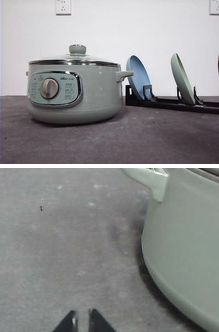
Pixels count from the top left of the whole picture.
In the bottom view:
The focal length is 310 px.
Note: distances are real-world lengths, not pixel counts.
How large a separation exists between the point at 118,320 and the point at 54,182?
0.345m

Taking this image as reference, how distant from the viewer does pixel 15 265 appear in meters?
0.344

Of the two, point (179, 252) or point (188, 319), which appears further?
point (188, 319)

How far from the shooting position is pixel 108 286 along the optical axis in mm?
326

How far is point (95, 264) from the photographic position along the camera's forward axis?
356mm

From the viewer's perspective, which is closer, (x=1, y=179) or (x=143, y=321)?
(x=143, y=321)

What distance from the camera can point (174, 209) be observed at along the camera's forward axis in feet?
0.817

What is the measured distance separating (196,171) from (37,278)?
7.65 inches

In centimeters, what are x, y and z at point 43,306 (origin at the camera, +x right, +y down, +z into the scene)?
(-6.3, 5.4, 29.3)

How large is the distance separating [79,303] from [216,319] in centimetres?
12.4

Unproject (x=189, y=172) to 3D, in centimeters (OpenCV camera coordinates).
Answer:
(5.7, -5.6, 22.6)

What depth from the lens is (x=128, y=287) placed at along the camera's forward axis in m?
0.325

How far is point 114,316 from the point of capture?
0.290 m

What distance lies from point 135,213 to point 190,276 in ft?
0.770

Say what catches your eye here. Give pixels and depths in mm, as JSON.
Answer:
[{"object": "steamer", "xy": [209, 266], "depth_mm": 230}]

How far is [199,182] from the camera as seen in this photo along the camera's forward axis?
0.220 m

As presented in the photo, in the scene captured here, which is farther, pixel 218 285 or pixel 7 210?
pixel 7 210

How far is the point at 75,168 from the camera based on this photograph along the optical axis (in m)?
0.626
